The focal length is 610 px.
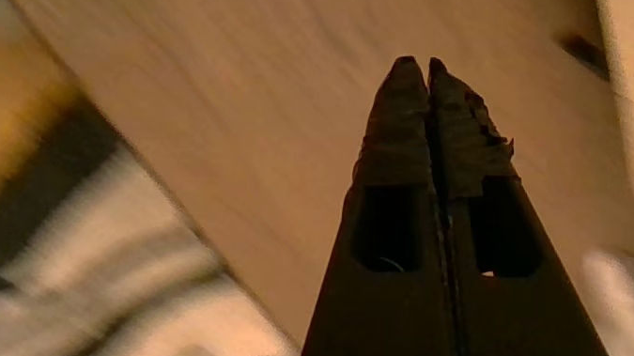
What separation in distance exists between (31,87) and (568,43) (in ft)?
1.770

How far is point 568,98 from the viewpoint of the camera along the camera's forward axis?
67.3cm

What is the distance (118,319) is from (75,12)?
0.355 m

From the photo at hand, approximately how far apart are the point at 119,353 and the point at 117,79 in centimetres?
34.6

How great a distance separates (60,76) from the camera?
55.7 cm

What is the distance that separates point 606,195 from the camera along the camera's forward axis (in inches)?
30.02

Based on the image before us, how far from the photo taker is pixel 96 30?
0.540 metres

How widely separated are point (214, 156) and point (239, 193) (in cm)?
5.4

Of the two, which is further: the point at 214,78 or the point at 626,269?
the point at 626,269

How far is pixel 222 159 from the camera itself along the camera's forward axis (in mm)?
635

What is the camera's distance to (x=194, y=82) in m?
0.584

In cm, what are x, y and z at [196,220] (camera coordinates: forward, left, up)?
(67.0, 12.8, -4.4)

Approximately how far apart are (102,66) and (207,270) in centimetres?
26.3

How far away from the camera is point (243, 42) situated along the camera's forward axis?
57.1 cm

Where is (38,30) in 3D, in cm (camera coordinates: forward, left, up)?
(53.1, 24.1, 12.8)

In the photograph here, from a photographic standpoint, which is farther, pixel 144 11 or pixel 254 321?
pixel 254 321

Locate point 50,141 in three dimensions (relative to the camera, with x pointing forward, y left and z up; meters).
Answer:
(0.588, 0.250, 0.036)

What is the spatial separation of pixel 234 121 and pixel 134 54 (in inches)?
4.53

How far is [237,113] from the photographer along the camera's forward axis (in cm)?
61.0

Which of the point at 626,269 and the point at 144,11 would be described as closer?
the point at 144,11

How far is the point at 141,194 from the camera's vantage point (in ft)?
2.095
